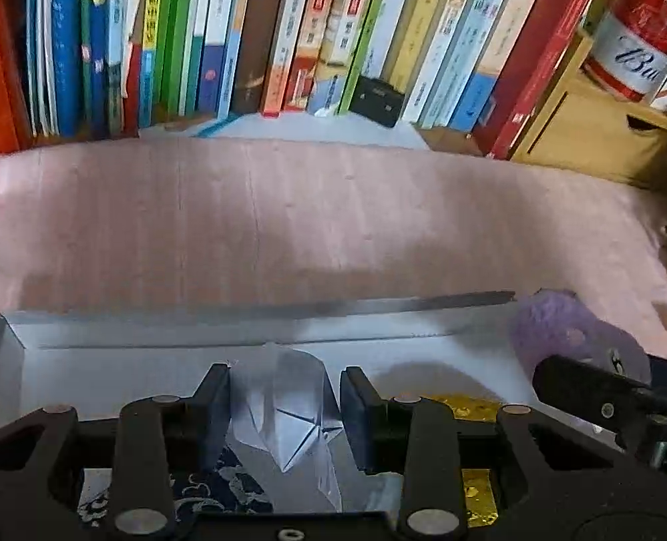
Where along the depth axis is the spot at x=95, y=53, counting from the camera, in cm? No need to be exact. 25 cm
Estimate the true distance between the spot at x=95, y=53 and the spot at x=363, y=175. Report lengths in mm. 188 mm
